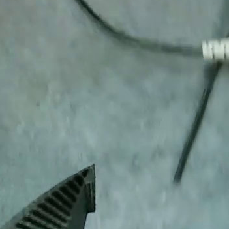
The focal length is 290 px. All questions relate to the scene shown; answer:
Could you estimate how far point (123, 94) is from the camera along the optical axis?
21.5 cm

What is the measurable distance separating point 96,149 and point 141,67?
0.07 meters

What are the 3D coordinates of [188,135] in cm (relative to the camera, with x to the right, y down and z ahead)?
(4.9, 1.4, 19.7)

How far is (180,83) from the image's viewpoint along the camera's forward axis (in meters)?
0.21

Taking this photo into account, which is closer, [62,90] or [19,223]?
[19,223]

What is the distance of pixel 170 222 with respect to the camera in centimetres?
18.4

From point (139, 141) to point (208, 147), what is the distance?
4.5 cm

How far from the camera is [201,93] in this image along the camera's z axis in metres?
0.20

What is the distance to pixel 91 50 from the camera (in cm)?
23.0

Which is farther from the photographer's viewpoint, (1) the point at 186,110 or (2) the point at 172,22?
(2) the point at 172,22

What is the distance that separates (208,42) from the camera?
0.21 metres

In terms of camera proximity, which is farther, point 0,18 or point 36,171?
point 0,18

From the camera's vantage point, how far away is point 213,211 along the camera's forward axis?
181mm

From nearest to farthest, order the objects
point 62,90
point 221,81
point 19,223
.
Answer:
point 19,223, point 221,81, point 62,90

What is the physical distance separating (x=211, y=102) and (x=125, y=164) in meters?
0.07

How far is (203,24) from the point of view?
0.715ft

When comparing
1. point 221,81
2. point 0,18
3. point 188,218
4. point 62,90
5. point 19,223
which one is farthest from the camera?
point 0,18

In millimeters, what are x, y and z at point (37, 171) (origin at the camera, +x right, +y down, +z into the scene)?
(-56, 42, 211)

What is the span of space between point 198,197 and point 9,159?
0.14m

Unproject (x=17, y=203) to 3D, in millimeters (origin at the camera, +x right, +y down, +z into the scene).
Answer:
(-69, 63, 207)

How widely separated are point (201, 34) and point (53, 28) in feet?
0.38

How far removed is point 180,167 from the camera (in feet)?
0.63

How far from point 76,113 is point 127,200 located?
0.07 meters
